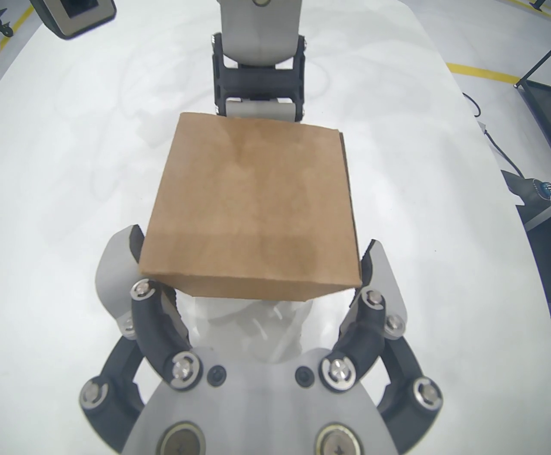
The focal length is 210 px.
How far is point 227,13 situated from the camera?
0.09 meters

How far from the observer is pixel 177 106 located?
0.672 ft

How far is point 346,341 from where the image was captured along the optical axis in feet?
0.23

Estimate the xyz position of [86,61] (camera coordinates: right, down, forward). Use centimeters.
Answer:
(-20.8, -20.0, 21.9)

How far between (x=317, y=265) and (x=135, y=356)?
0.08 metres

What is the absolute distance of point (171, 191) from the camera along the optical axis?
86 millimetres

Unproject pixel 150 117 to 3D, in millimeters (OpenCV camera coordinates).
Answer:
(-112, -112, 198)

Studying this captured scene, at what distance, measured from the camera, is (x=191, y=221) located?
0.08 m

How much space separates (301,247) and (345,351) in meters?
0.04

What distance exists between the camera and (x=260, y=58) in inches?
4.07

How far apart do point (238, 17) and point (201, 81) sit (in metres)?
0.16

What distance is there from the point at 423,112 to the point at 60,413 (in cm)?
43.2

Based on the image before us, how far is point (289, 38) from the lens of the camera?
0.318 feet

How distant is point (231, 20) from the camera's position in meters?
0.09

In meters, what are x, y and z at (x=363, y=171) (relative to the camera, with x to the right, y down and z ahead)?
(0.096, -0.058, 0.197)

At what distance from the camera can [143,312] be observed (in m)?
0.07

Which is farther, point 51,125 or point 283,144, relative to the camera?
point 51,125

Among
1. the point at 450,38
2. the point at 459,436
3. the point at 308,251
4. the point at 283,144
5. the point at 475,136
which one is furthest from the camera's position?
the point at 450,38

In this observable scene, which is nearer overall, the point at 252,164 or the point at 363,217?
the point at 252,164

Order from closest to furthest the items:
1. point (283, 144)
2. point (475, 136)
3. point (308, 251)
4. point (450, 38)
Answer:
point (308, 251), point (283, 144), point (475, 136), point (450, 38)

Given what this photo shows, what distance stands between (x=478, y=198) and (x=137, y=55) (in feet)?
1.34

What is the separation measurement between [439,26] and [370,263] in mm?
2389

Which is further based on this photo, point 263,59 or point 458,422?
point 458,422
